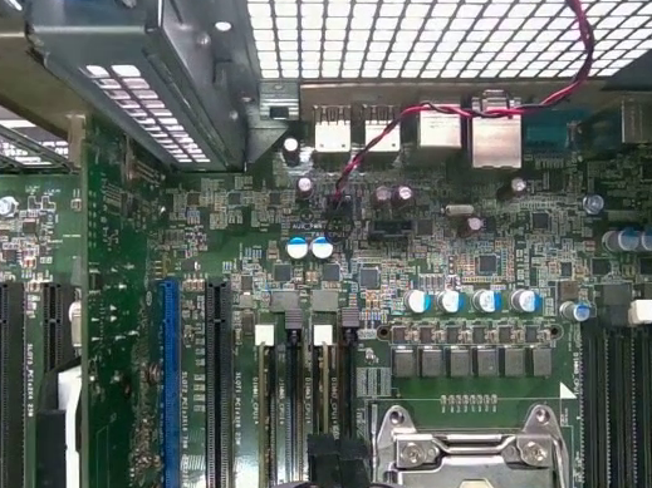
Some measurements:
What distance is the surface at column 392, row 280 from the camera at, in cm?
I'd estimate 19.4 cm.
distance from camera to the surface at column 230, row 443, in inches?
The depth is 7.3 in.
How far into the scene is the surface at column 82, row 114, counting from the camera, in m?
Maybe 0.124 m.
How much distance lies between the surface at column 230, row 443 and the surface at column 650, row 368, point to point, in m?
Roughly 0.162 m in a straight line.
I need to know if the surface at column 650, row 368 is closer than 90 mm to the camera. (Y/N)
N
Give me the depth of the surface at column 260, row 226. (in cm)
19.3 cm.
